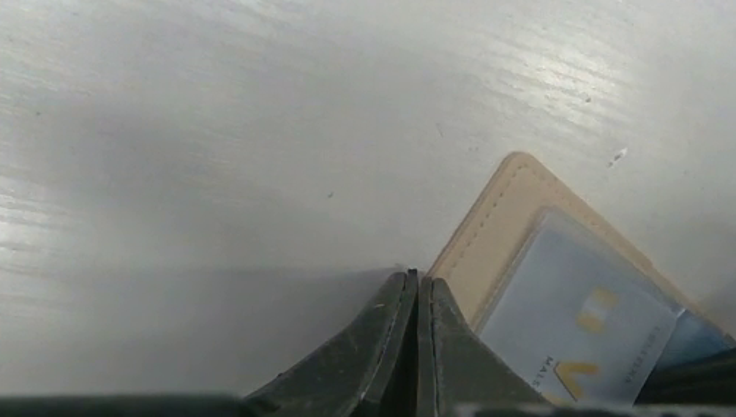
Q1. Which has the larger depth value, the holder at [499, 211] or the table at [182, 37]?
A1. The holder sits farther back.

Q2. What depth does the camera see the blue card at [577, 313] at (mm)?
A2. Close to 164 millimetres.

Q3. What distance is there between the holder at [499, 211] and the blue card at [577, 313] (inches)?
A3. Approximately 1.4 inches.

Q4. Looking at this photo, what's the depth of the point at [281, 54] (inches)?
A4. It's about 5.2 inches away.

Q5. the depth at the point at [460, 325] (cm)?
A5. I'd say 10.7 centimetres.

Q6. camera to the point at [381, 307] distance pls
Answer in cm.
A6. Close to 11.8 centimetres.

